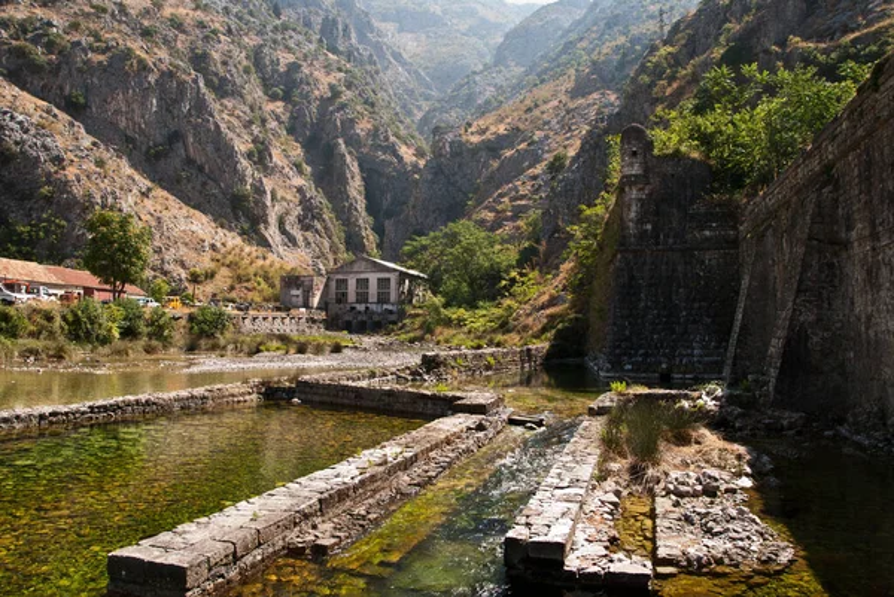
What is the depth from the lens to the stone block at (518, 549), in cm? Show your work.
Edges: (517, 525), (514, 566)
True span across the line of sight ≈ 39.8 cm
Apparent span = √((517 - 514)² + (566 - 525)²) = 41 px
Focal length ≈ 600 px
Distance = focal length · true span / apparent span = 600 · 39.8 / 41 = 582.4 cm
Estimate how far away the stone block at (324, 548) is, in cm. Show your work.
Edges: (310, 549), (340, 546)
True span across the line of sight ≈ 31.8 cm
Apparent span = √((340 - 310)² + (549 - 546)²) = 30 px
Distance = focal length · true span / apparent span = 600 · 31.8 / 30 = 636.0 cm
